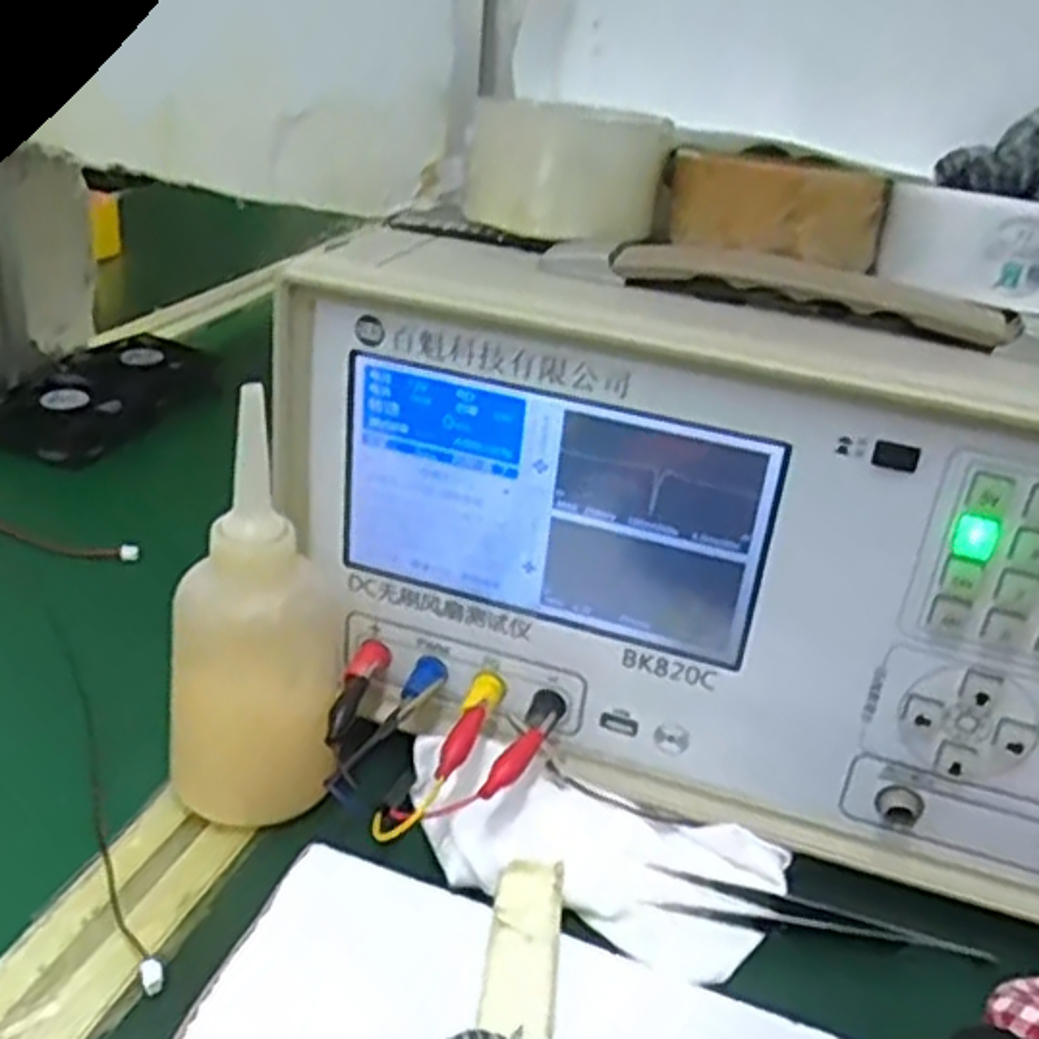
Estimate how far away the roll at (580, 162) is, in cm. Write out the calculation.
Opposite edges: (465, 167), (663, 167)
Actual size across the line of sight ≈ 8.1 cm
Apparent size = 663 − 465 = 198 px
Focal length ≈ 1080 px
Distance from the camera = focal length × actual size / apparent size = 1080 × 8.1 / 198 = 44.2 cm
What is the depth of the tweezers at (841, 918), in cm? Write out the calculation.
Opposite edges: (686, 883), (988, 952)
Actual size across the line of sight ≈ 11.0 cm
Apparent size = √((988 − 686)² + (952 − 883)²) = 310 px
Distance from the camera = focal length × actual size / apparent size = 1080 × 11.0 / 310 = 38.3 cm
